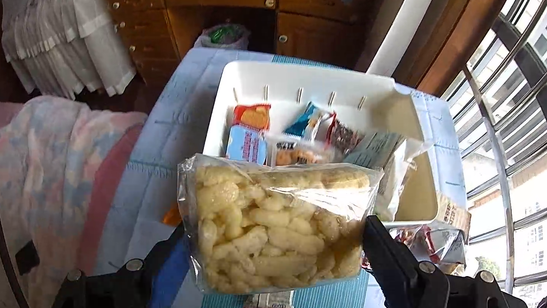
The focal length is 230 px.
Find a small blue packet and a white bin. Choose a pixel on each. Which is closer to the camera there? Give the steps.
Small blue packet: pixel (245, 146), depth ≈ 33.7 cm
White bin: pixel (367, 101), depth ≈ 41.3 cm
Comparison: 33.7 < 41.3
Answer: small blue packet
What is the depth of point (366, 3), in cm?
67.2
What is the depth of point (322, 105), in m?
0.428
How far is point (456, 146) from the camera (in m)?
0.414
